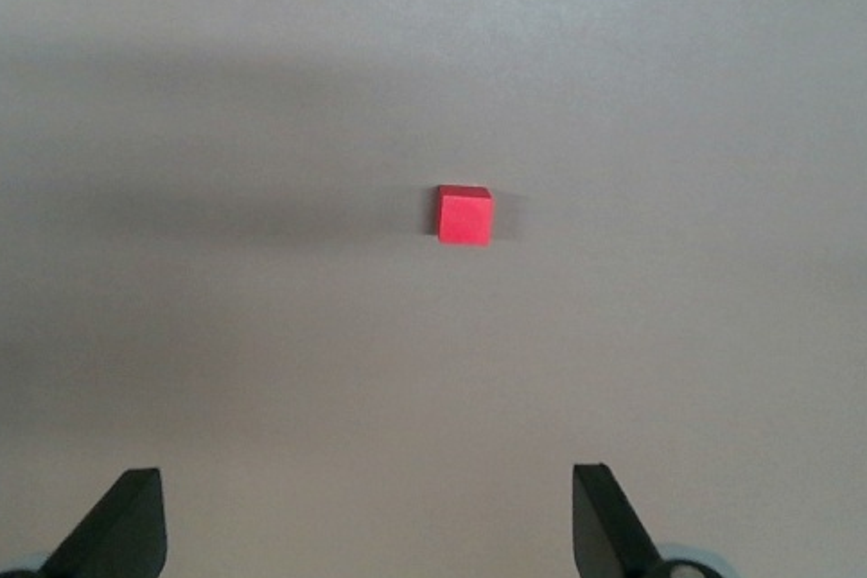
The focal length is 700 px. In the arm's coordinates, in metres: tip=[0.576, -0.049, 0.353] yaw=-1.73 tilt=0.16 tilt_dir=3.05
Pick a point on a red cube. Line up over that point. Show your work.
Red cube: pixel (465, 214)
Going straight down, the gripper lands at: (390, 171)
Gap right in the picture ≈ 0.052 m
Gap up in the picture ≈ -0.024 m
Picture right, in the arm's axes = (cos(yaw), sin(yaw)) = (cos(-1.73), sin(-1.73)) = (-0.159, -0.987)
Picture up, in the arm's axes = (-sin(yaw), cos(yaw)) = (0.987, -0.159)
Move = gap right × picture right + gap up × picture up = 0.052 × (-0.159, -0.987) + (-0.024) × (0.987, -0.159) = (-0.032, -0.048) m
Target = tip + move = (0.576, -0.049) + (-0.032, -0.048) = (0.544, -0.097) m
Distance to move = √((-0.032)² + (-0.048)²) = 0.058 m
Lined up before moving (within 0.02 m)? 0.058 ≥ 0.02, so no
